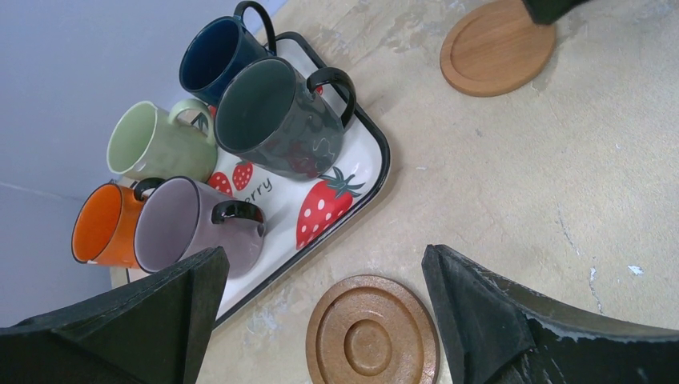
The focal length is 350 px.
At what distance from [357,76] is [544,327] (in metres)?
0.330

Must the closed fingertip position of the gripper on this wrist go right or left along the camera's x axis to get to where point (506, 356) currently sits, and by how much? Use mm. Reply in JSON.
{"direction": "right", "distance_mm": 46}

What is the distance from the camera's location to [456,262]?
0.117 metres

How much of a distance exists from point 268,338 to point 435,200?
0.647ft

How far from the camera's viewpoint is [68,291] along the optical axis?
1.495ft

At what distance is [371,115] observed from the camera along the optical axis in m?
0.335

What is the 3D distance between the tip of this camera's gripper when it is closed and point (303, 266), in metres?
0.183

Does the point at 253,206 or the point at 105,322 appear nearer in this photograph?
the point at 105,322

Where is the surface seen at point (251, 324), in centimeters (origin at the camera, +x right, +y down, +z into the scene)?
(-9.1, 12.5, 33.3)

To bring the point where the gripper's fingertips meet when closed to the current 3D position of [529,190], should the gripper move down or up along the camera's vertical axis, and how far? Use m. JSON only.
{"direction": "up", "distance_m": 0.029}

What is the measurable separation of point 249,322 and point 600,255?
11.59 inches

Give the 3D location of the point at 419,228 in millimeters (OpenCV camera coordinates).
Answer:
(61, 27, 278)

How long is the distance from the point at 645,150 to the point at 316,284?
0.857 feet

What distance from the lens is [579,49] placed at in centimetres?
25.7

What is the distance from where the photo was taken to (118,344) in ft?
0.257

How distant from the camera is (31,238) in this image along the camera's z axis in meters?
0.471

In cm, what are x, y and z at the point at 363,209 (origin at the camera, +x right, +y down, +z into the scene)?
(1.7, 1.2, 30.9)

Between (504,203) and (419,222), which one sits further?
(419,222)

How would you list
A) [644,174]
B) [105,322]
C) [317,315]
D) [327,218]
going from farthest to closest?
[327,218] > [317,315] > [644,174] > [105,322]

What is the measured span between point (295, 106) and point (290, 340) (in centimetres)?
20.3

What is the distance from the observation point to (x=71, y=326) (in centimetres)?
6.6

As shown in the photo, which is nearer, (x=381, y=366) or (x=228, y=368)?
(x=381, y=366)

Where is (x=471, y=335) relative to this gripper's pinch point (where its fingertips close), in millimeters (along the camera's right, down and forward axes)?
(46, 17, -46)

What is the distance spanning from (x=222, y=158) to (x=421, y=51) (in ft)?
0.856

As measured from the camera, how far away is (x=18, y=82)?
0.420 meters

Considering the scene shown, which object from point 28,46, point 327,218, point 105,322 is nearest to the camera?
point 105,322

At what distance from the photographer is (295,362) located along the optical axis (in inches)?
11.75
